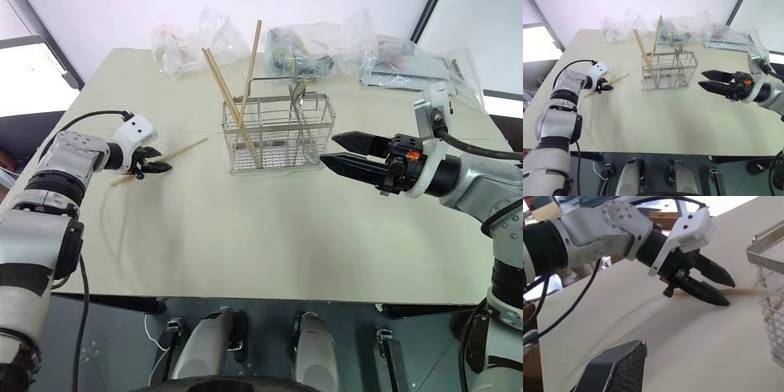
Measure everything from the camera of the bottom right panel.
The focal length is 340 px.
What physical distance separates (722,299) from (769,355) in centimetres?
12.5

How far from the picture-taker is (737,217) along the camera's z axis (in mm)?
714

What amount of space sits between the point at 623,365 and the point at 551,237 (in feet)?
1.177

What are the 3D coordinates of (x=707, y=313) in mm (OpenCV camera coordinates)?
(73, 27, 457)

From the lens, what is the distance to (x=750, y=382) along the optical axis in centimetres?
33.1

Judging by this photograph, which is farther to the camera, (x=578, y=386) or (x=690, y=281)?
(x=690, y=281)

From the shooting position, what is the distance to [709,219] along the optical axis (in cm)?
44.2

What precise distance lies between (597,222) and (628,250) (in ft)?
0.174

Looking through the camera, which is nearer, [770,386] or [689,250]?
[770,386]

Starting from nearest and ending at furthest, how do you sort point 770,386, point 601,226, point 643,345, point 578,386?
1. point 578,386
2. point 643,345
3. point 770,386
4. point 601,226

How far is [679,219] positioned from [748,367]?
0.715 ft

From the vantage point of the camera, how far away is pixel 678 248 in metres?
0.449

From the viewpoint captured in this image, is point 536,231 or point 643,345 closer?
point 643,345

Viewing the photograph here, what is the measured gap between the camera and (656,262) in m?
0.450

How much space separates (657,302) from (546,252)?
18.6cm

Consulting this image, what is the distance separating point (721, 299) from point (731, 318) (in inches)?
1.46

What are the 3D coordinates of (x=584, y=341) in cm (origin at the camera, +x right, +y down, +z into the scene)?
(-10.1, 7.1, 51.3)

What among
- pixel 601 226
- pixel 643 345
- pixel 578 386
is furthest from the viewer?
pixel 601 226

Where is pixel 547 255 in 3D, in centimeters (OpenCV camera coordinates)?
(-11.9, -4.3, 40.7)

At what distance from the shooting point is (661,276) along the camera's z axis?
1.537 feet

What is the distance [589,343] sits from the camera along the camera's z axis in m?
0.505

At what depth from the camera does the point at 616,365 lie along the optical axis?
0.252ft

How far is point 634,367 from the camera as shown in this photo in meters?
0.089
